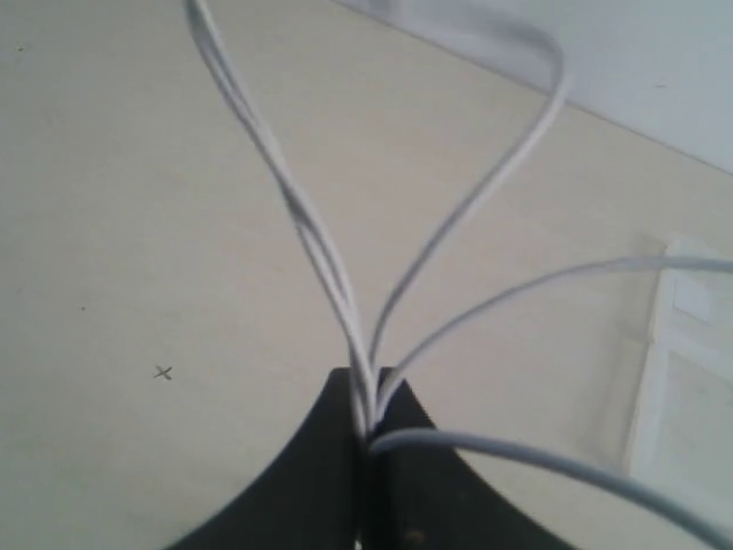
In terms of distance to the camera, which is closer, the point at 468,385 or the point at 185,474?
the point at 185,474

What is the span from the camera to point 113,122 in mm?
378

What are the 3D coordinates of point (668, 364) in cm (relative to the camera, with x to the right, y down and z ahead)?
(17.6, 5.2, 33.7)

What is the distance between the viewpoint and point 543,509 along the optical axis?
10.79 inches

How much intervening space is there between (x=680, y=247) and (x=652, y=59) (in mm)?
149

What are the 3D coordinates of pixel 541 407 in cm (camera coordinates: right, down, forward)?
(9.3, 7.0, 30.7)

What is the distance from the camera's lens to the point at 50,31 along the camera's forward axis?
0.425m

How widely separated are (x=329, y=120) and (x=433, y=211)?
0.111 m

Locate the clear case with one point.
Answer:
(689, 379)

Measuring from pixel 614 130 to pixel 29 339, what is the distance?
450 mm

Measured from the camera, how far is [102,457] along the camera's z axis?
0.252 metres

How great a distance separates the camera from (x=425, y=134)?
0.434 metres

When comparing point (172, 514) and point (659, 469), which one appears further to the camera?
point (659, 469)

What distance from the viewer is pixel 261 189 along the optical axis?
368 mm

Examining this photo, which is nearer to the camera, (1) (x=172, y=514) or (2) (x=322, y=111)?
(1) (x=172, y=514)

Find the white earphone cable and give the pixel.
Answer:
[344, 287]

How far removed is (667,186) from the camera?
44.6 centimetres

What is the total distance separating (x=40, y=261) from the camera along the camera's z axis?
11.95 inches

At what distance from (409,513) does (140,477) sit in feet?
0.709
